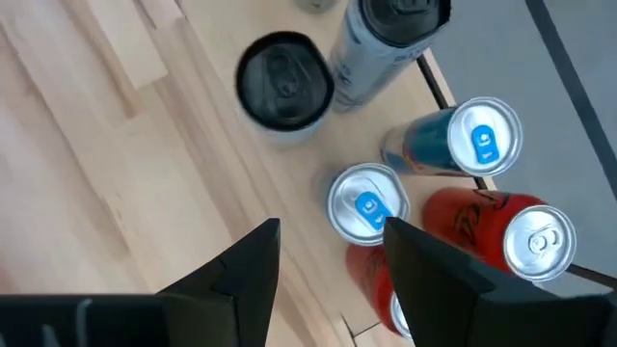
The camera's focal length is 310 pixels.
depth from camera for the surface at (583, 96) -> 50.7 in.
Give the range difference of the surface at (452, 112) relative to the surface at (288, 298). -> -6.5 in.
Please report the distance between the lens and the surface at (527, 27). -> 49.6 in.
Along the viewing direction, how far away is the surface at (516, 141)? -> 8.1 in.
